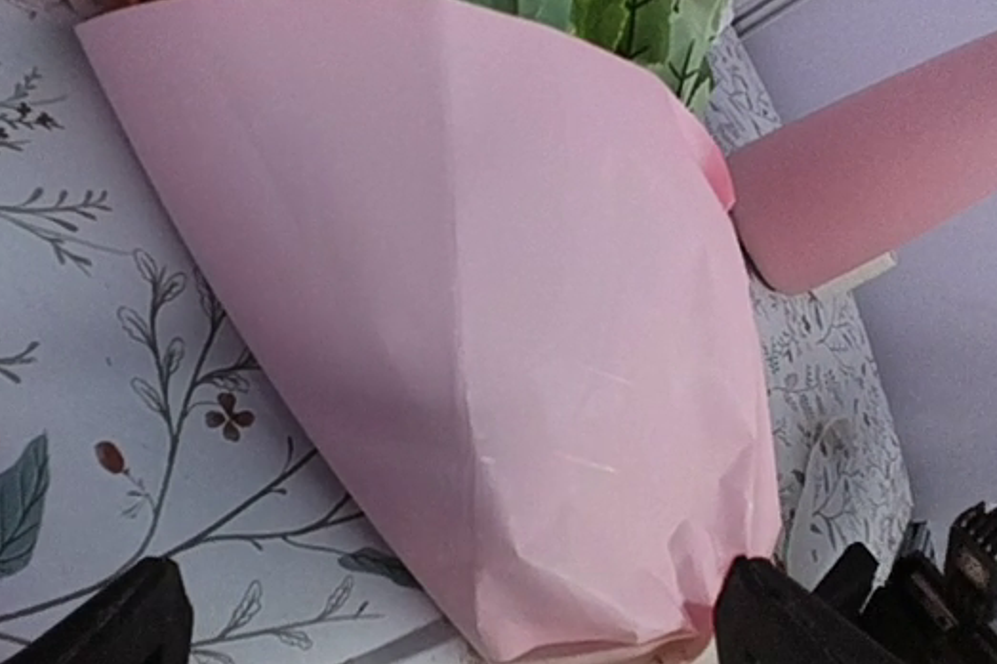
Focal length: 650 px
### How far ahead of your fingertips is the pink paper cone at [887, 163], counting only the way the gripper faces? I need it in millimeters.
approx. 291 millimeters

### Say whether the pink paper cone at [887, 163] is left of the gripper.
nope

